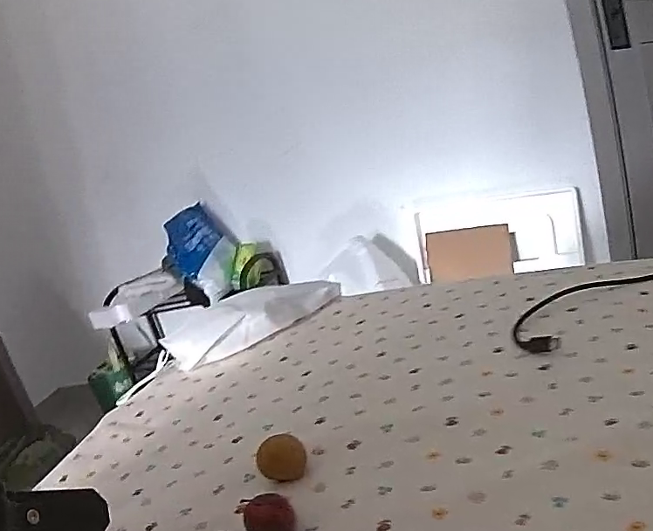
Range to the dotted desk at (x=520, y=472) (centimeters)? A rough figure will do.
That's 29 centimeters.
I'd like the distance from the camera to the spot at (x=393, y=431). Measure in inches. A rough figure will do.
The spot at (x=393, y=431) sits about 14 inches away.
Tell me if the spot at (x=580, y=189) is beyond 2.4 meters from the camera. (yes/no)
no
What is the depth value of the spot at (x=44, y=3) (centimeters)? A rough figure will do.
Looks like 215 centimeters.
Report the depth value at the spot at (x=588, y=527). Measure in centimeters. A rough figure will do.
I'd estimate 24 centimeters.
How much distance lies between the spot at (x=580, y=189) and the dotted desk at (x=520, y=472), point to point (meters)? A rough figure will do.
Close to 1.53 meters.
